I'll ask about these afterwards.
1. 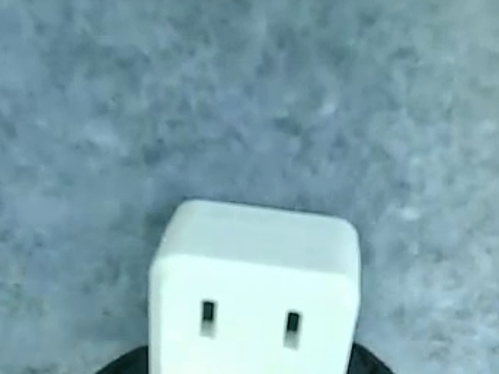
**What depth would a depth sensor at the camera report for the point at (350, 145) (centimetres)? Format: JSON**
{"result_cm": 10.0}

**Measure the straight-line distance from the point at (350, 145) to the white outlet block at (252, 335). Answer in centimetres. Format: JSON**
{"result_cm": 3.2}

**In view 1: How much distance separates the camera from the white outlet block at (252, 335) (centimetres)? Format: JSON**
{"result_cm": 9.4}

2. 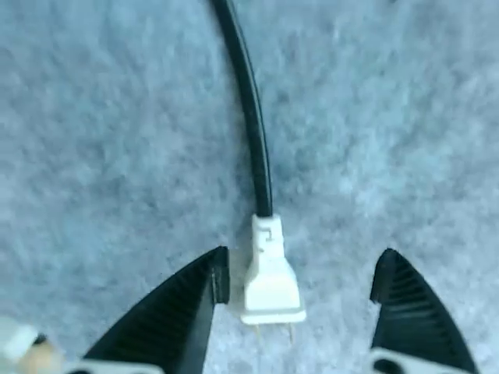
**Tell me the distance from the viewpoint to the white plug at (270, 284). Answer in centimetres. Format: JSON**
{"result_cm": 12.0}

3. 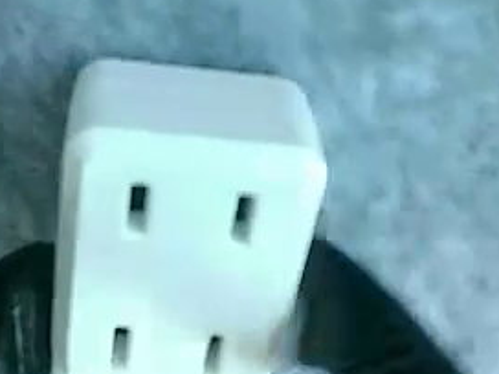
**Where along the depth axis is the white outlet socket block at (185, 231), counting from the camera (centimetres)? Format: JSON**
{"result_cm": 9.4}

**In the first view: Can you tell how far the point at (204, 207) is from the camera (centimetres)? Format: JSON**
{"result_cm": 10.2}

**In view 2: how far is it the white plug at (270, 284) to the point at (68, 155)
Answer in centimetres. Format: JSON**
{"result_cm": 7.7}

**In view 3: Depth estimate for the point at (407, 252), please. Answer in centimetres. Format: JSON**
{"result_cm": 12.4}

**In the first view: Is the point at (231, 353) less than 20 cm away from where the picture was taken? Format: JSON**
{"result": true}

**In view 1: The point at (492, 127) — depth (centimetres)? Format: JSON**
{"result_cm": 9.7}

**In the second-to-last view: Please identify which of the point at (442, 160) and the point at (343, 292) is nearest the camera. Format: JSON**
{"result": "point at (442, 160)"}

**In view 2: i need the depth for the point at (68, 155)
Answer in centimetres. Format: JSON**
{"result_cm": 11.0}

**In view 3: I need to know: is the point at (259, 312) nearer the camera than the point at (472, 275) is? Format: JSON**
{"result": true}

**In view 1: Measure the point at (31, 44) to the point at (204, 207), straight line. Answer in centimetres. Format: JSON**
{"result_cm": 3.4}

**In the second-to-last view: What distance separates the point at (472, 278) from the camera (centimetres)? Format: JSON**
{"result_cm": 13.7}

